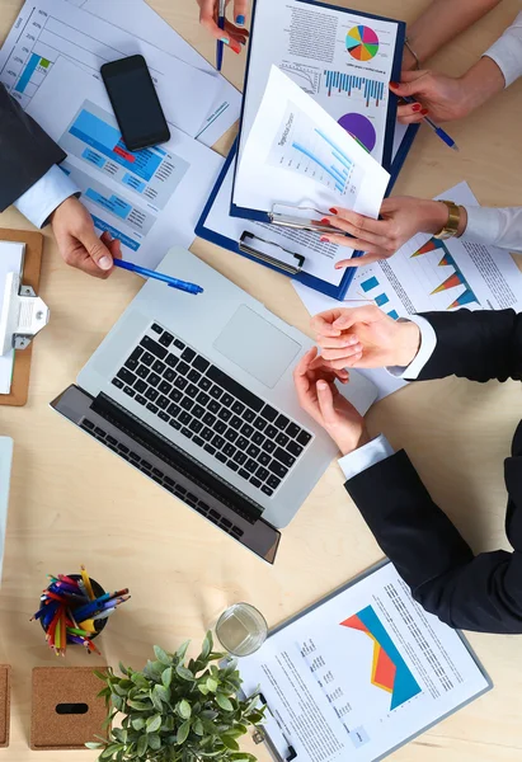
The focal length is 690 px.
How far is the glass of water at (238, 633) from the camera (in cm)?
102.9
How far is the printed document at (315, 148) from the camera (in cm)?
94.5
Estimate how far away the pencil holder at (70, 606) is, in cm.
98.5
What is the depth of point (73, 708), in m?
0.933
